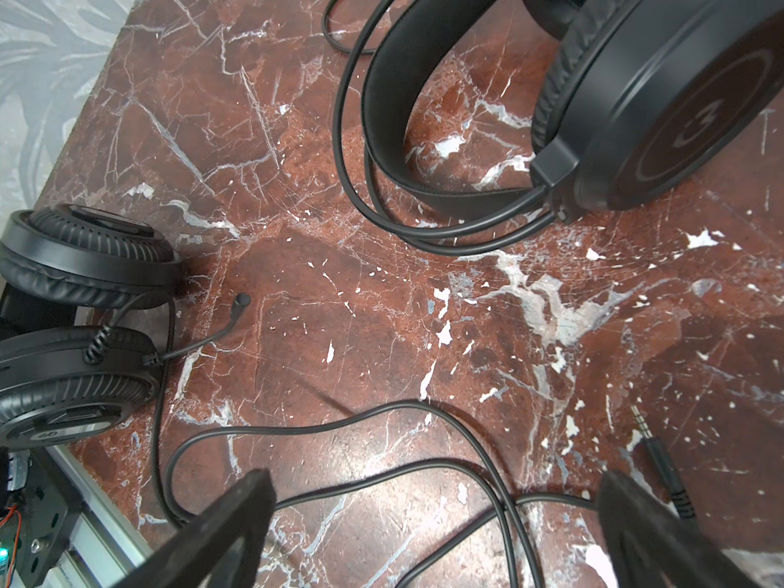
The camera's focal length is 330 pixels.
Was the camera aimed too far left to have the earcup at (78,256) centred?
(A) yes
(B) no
B
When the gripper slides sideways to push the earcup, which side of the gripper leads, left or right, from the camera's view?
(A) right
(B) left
B
